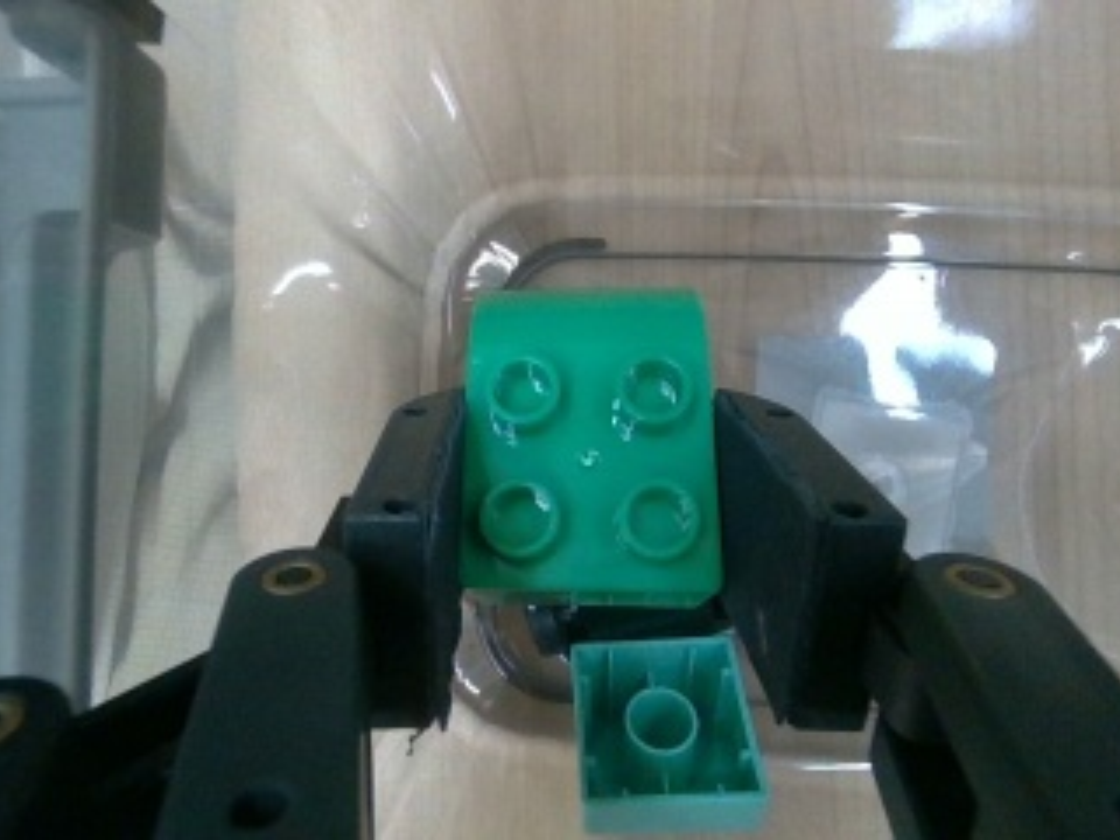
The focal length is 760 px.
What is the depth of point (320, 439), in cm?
17.7
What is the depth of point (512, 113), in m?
0.174
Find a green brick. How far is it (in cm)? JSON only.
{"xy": [589, 442], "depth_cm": 10.5}
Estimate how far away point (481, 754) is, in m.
0.175
